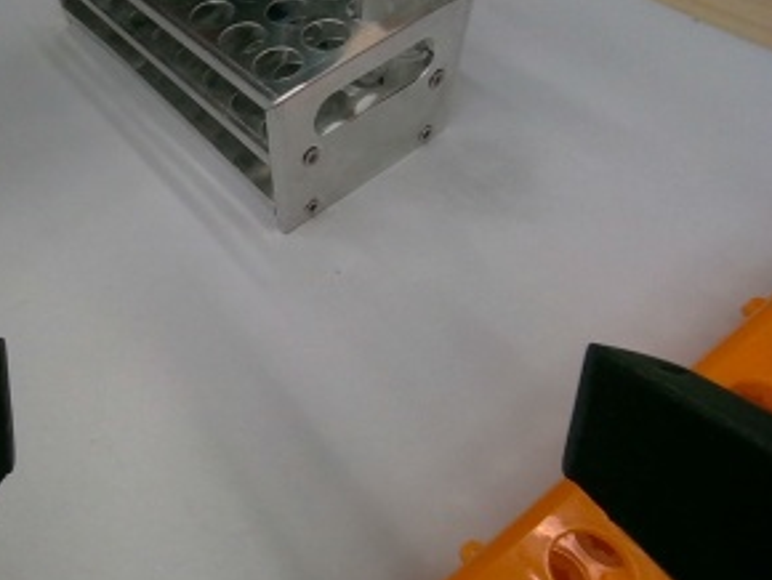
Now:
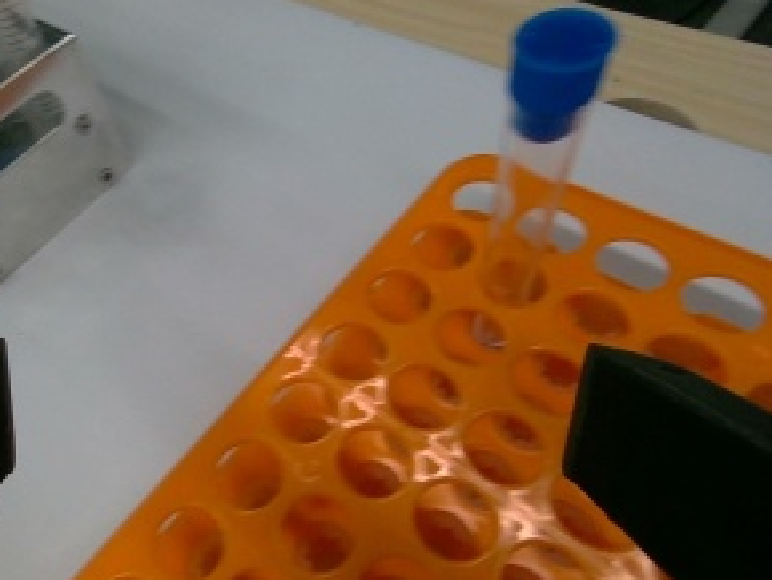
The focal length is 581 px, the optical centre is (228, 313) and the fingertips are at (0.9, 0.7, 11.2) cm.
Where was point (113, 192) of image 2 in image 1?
[424, 150]
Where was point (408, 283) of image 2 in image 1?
out of view
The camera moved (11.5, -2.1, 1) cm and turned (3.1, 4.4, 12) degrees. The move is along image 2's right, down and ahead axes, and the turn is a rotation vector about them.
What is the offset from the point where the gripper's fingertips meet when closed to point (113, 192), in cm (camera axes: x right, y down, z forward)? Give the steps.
In image 1: (424, 150)
Lens distortion: small
Without the rotation = (424, 150) rotated by (-3.1, -4.4, -12) degrees = (340, 155)
Shift in x = 340 - 113 = 227 px
Pixels from centre = 340 - 228 = 112 px
Depth = (focal length * move right - pixels from centre * move ahead) / shift = (581 * 11.5 - 112 * 1) / 227 = (6681.5 - 112) / 227 = 6569.5 / 227 = 28.9 cm
Right of the camera = (x - centre x) * depth / focal length = (113 - 228) * 28.9 / 581 = -5.7 cm
Down from the camera = (y - centre y) * depth / focal length = (192 - 313) * 28.9 / 581 = -6.0 cm
From the fingertips = (right, down, depth) - fingertips = (-5.7, -6.0, 28.9) - (0.9, 0.7, 11.2) = (-6.6, -6.7, 17.7) cm
If I closed now, would that point be between the fingertips? no
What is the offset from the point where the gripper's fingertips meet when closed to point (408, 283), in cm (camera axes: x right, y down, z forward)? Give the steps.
In image 1: out of view, so can't triangulate
Depth by eye: about 17.1 cm
Right of the camera = (x - centre x) * depth / focal length = (408 - 228) * 17.1 / 581 = 5.3 cm
Down from the camera = (y - centre y) * depth / focal length = (283 - 313) * 17.1 / 581 = -0.9 cm
From the fingertips = (right, down, depth) - fingertips = (5.3, -0.9, 17.1) - (0.9, 0.7, 11.2) = (4.4, -1.6, 5.9) cm
If I closed now, would that point be between the fingertips? no
